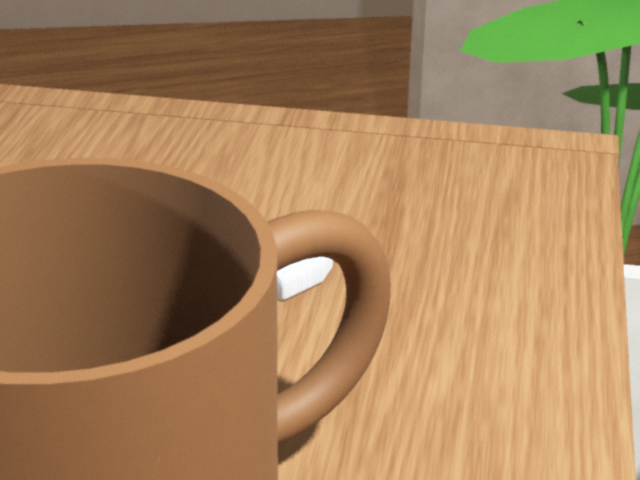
Camera-to-mug located at (152, 290) range in centimeters? Number only.
29
Need the closer of pixel (637, 85) and pixel (469, 408) to the camera.
pixel (469, 408)
Compute the depth of pixel (578, 362) in camera coordinates. Use centimeters. Number only.
35
What distance is pixel (14, 377) from the camera at in centimeters? Number only.
21
How far from the camera would you say pixel (164, 353) is in centimeters? Number only.
22
Given pixel (415, 297) and pixel (192, 26), return the one closer to the camera.
pixel (415, 297)
In three-dimensional space, how far apart are pixel (578, 362) and the mug located at (152, 290) in centimeters? Number only.
12
